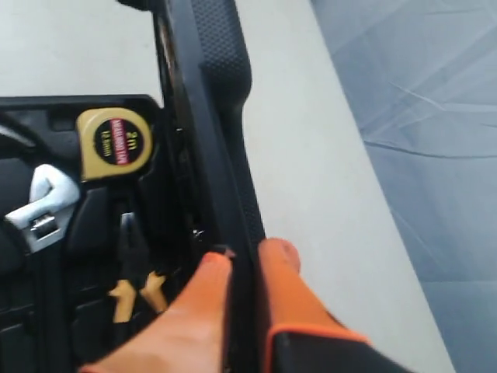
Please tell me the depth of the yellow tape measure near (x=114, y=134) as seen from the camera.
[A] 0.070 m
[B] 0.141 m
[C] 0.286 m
[C]
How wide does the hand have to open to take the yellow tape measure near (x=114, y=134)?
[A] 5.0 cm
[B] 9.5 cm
[A]
